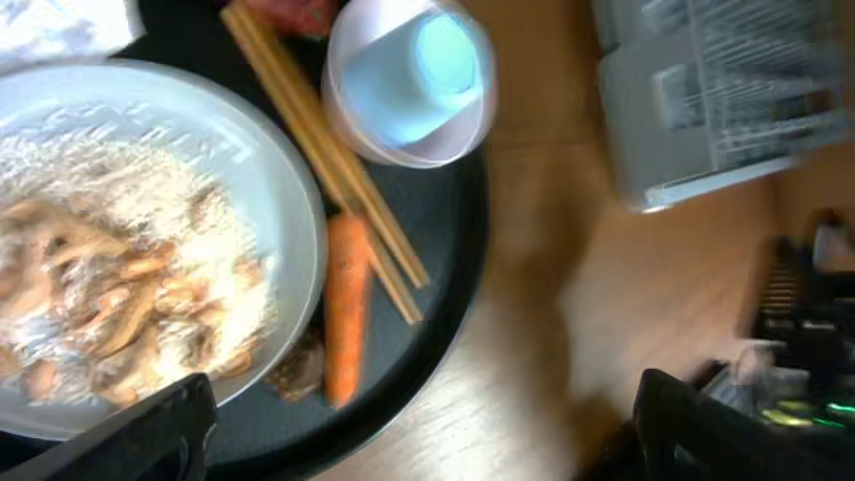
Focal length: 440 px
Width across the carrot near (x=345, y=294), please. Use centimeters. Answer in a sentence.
Edge to edge, the carrot near (x=345, y=294) spans 2.5cm.
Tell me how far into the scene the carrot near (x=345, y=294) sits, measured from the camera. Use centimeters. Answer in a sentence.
In this image, the depth of the carrot near (x=345, y=294) is roughly 27.6cm.
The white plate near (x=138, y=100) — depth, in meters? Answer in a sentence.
Looking through the camera, the white plate near (x=138, y=100) is about 0.235m away.
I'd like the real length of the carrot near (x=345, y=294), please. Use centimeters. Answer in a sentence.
The estimated length of the carrot near (x=345, y=294) is 12.3cm.
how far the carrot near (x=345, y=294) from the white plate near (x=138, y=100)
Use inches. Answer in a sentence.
The distance of the carrot near (x=345, y=294) from the white plate near (x=138, y=100) is about 6.2in.
